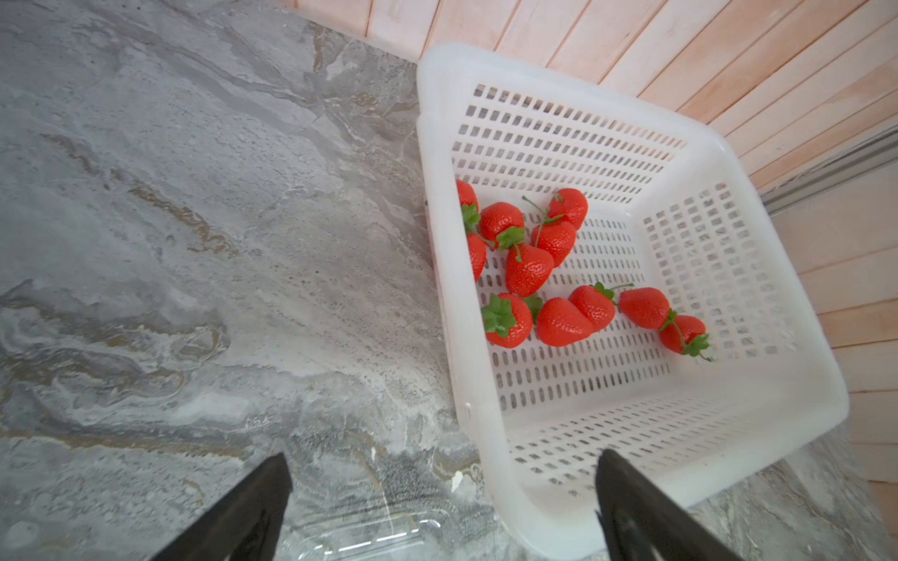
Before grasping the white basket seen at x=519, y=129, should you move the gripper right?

Yes

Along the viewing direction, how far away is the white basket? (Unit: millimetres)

Around 242 mm

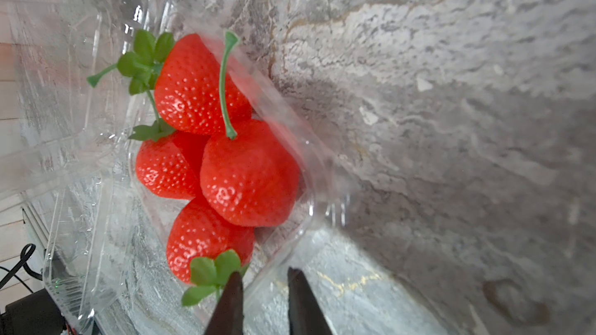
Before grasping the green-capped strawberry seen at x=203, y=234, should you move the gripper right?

No

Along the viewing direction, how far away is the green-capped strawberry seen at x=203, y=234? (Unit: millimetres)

Around 112 mm

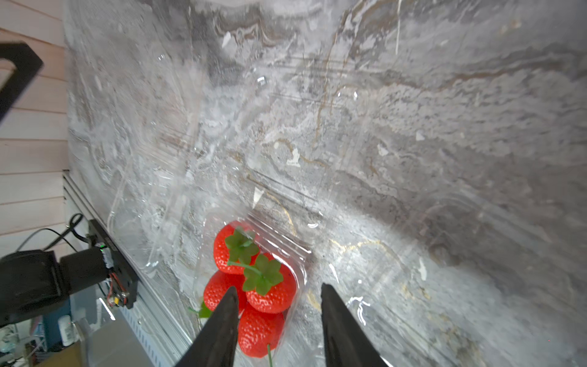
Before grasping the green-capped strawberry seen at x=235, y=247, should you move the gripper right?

No

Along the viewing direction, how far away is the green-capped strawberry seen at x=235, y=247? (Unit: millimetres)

Around 154 mm

